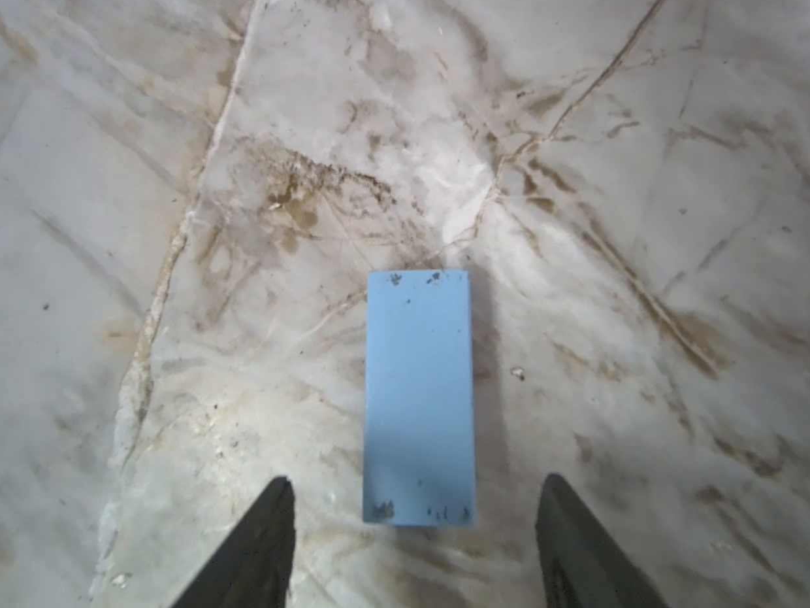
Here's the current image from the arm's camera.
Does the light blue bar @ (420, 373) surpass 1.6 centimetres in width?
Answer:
Yes
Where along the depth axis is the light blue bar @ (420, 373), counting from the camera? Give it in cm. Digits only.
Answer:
11.7
